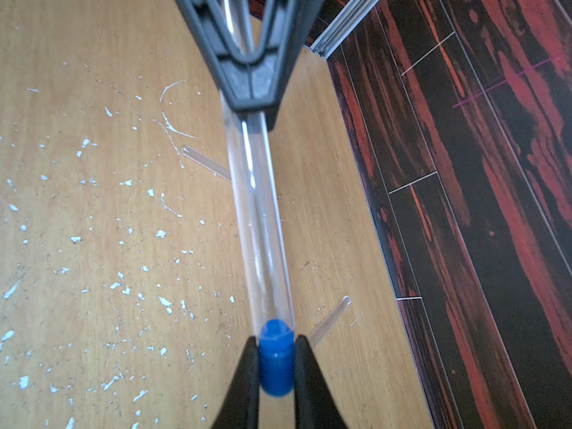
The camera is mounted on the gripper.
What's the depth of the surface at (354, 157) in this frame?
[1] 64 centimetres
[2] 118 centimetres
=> 1
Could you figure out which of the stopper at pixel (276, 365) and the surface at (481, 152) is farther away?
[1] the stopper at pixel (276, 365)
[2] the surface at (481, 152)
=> 2
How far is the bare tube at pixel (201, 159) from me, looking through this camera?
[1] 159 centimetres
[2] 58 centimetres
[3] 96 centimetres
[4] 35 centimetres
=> 4
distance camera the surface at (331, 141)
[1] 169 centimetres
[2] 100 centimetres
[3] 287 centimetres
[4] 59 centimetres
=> 4
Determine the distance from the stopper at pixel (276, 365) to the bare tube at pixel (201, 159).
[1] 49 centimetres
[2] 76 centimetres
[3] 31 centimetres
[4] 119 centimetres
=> 3
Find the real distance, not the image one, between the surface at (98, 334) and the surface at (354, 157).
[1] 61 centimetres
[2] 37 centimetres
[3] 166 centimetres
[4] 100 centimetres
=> 1
